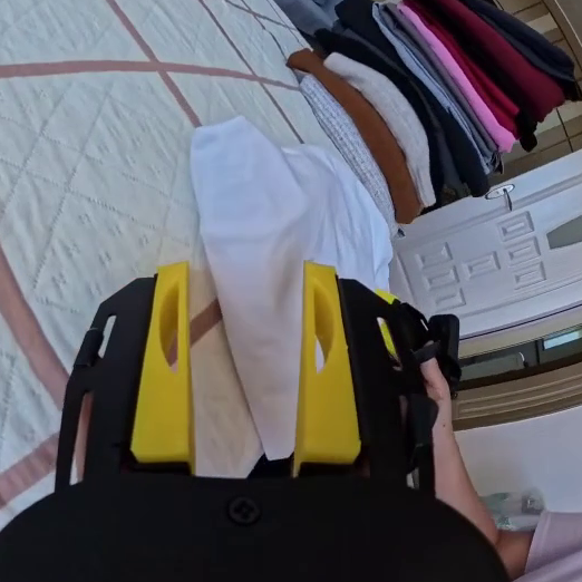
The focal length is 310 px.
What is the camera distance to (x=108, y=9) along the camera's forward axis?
16.7 cm

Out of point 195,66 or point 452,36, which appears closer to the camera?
point 195,66

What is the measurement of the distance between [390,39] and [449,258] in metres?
1.841

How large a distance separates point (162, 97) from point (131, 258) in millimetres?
138

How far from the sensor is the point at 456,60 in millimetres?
339

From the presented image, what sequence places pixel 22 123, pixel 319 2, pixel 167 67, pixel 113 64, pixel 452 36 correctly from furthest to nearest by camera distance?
pixel 319 2 > pixel 452 36 > pixel 167 67 > pixel 113 64 > pixel 22 123

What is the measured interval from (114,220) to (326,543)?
15.8 cm

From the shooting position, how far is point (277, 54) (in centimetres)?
43.7

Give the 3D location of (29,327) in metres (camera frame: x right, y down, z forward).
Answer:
(-0.103, 0.017, 0.096)

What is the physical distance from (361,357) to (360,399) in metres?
0.013

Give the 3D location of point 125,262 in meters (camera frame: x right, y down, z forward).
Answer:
(-0.082, -0.014, 0.140)

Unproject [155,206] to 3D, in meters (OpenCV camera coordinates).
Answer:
(-0.077, -0.049, 0.164)

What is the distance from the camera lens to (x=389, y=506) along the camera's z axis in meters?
0.052

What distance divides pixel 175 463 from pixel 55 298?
0.311 feet

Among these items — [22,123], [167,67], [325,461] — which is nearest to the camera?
[325,461]

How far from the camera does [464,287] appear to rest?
197.3 centimetres

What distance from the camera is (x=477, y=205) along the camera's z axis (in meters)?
1.730

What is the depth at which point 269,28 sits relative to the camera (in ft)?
1.503

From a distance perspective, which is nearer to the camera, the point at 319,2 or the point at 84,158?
the point at 84,158

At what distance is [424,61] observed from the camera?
35.9 centimetres

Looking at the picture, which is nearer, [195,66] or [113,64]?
[113,64]

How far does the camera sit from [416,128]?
1.399ft

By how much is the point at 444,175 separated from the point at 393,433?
0.492 meters
